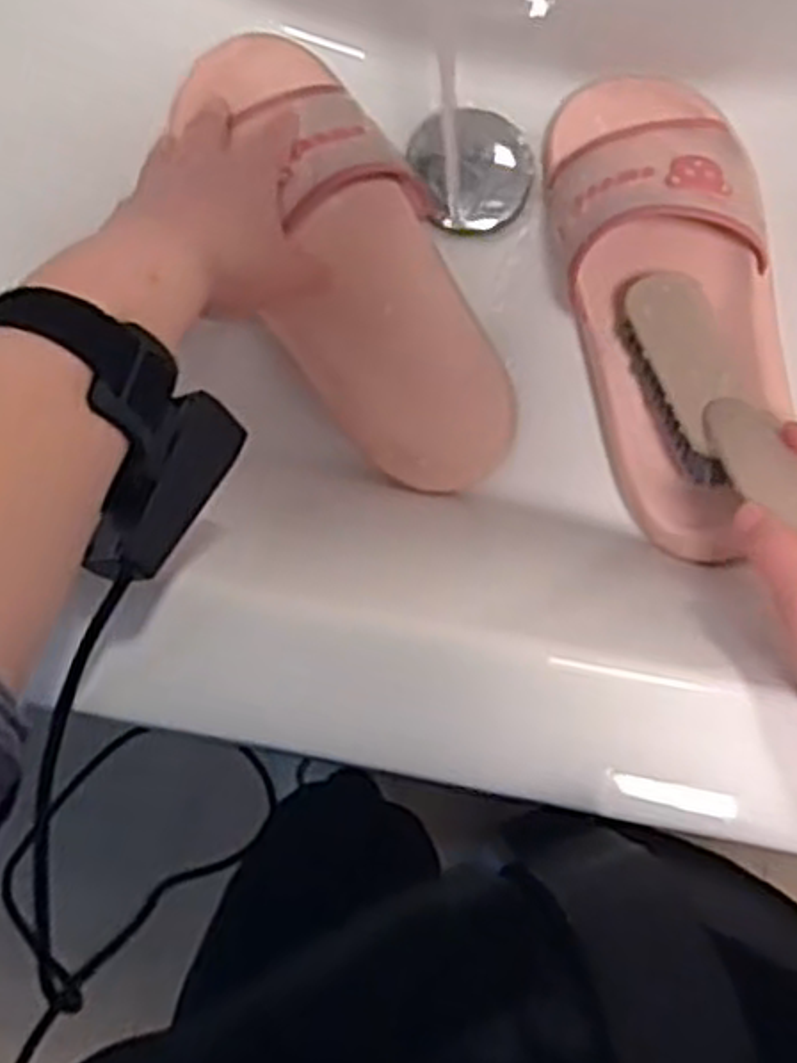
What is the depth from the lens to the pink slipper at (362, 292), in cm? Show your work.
Edges: (223, 42), (452, 492)
Actual size across the view ≈ 25.7 cm
Apparent size = sqrt((452 - 223)^2 + (492 - 42)^2) = 505 px
Focal length ≈ 1160 px
Depth = focal length * actual size / apparent size = 1160 * 25.7 / 505 = 59.0 cm
